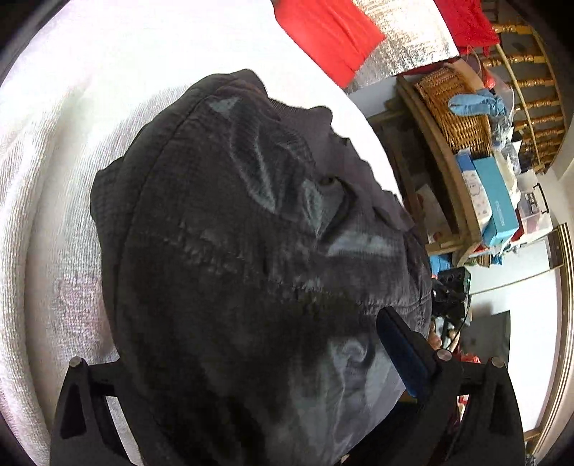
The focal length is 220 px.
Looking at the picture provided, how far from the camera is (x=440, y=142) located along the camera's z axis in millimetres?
594

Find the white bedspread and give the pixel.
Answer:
(54,215)

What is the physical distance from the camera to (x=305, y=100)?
30.2 centimetres

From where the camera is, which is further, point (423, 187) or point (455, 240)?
point (423, 187)

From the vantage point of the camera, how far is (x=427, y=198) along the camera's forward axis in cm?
86.7

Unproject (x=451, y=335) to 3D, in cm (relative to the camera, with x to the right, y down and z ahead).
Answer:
(31.3, 16.9, 30.2)

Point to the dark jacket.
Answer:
(251, 269)

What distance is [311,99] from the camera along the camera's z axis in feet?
1.044

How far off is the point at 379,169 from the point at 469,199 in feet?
1.136

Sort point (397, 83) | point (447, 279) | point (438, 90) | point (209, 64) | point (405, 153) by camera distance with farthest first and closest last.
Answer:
point (405, 153) → point (397, 83) → point (438, 90) → point (447, 279) → point (209, 64)

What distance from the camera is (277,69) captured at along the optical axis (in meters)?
0.269

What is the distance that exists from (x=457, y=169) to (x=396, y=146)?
513mm

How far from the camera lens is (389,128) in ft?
3.341

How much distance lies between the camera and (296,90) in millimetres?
291

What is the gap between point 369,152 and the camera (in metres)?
0.516

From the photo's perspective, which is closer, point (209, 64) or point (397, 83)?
point (209, 64)

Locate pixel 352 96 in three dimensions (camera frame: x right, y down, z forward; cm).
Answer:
(34.1, -75.9, 89.2)

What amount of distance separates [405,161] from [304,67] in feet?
2.844

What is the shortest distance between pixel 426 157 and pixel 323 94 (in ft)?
2.869
